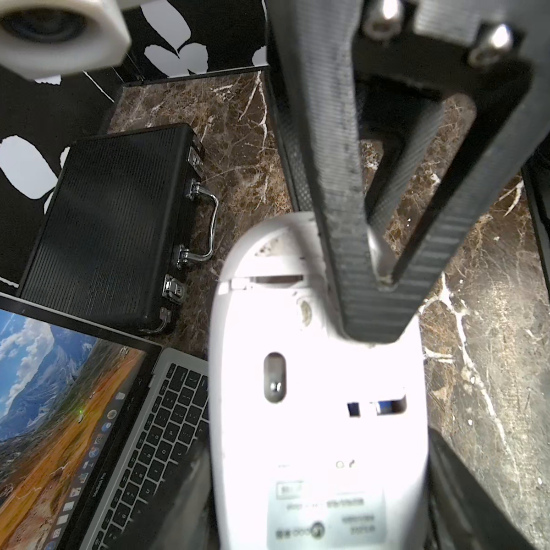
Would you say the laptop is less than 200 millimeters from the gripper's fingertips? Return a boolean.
false

